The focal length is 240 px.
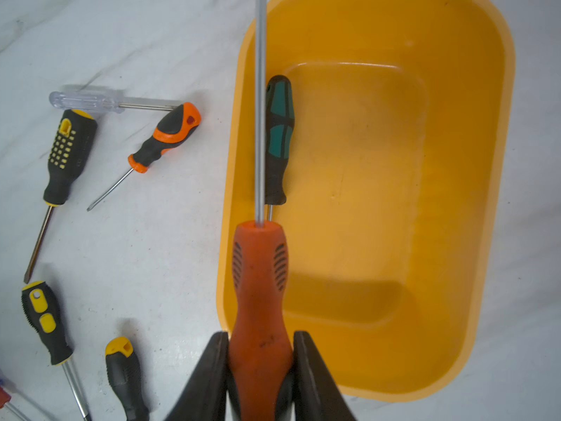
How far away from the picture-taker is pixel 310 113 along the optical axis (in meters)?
0.214

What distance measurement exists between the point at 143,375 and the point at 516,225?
370 millimetres

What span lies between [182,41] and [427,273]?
0.292 meters

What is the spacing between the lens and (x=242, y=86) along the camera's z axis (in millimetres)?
157

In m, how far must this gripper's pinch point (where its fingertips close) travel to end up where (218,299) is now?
0.075

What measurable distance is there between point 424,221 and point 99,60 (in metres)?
0.342

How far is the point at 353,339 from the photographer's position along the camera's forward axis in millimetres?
200

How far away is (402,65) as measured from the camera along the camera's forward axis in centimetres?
20.5

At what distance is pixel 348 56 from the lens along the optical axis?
0.204 metres

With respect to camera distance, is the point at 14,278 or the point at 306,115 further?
the point at 14,278

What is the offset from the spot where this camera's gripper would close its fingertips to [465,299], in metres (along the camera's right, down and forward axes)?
(0.122, 0.001, 0.061)

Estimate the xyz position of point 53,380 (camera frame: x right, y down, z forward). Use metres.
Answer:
(-0.252, 0.176, 0.240)

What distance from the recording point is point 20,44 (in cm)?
23.3

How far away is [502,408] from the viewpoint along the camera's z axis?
0.216m

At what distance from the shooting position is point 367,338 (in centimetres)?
20.3

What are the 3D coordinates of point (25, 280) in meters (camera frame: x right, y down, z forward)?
(-0.284, 0.072, 0.238)

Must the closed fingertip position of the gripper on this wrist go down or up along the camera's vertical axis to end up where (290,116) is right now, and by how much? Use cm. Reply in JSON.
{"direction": "up", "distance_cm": 12.2}

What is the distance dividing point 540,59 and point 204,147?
11.41 inches

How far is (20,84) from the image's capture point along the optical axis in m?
0.234

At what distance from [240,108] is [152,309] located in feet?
0.669

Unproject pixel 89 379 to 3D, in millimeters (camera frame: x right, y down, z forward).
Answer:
(-207, 170, 237)

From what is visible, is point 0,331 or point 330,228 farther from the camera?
point 0,331

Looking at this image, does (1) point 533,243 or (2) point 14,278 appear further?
(2) point 14,278

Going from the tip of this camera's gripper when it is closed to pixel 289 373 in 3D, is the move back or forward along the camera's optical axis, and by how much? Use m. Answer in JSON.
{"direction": "back", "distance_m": 0.020}

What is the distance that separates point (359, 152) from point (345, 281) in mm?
107
